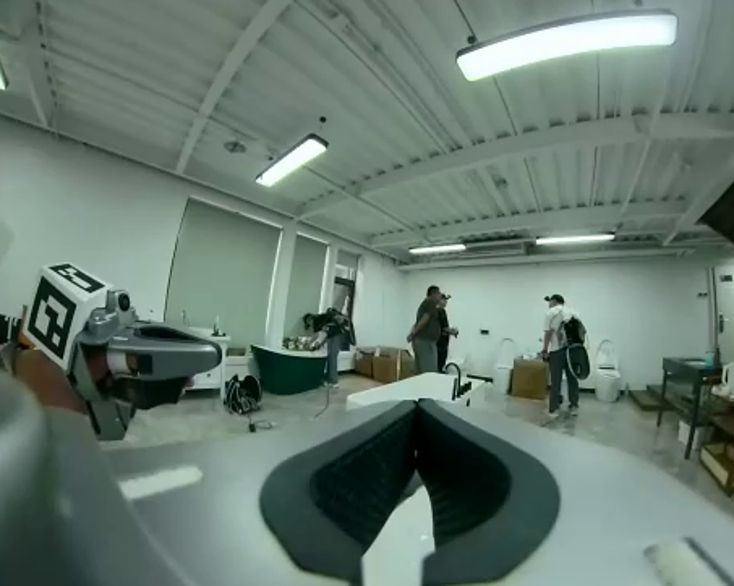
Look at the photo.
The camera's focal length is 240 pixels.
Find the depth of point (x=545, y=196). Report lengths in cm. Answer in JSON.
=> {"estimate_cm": 257.3}
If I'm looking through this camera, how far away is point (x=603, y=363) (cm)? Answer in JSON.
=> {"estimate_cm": 298.6}
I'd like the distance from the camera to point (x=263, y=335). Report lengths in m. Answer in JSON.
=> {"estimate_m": 4.220}
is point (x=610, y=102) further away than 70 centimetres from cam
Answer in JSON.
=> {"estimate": true}
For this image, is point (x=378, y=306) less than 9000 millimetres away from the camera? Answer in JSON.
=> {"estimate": true}
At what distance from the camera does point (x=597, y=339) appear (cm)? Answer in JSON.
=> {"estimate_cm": 317.1}
